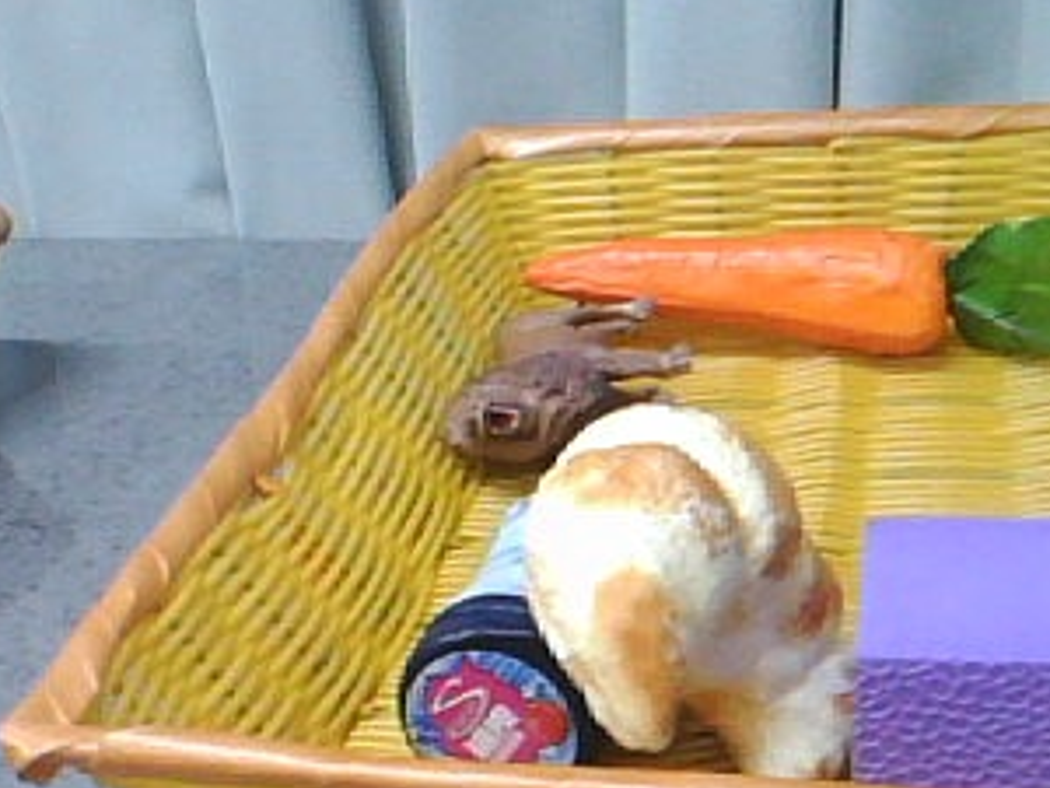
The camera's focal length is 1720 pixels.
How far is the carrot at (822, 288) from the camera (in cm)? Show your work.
True size: about 3.8 cm
Endpoints: (821, 343), (825, 228)
Apparent size = sqrt((825 - 821)^2 + (343 - 228)^2) = 115 px
Distance from the camera = focal length * true size / apparent size = 1720 * 3.8 / 115 = 56.8 cm
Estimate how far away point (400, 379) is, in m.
0.537
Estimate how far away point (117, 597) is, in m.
0.387
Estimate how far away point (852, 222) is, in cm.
60.4
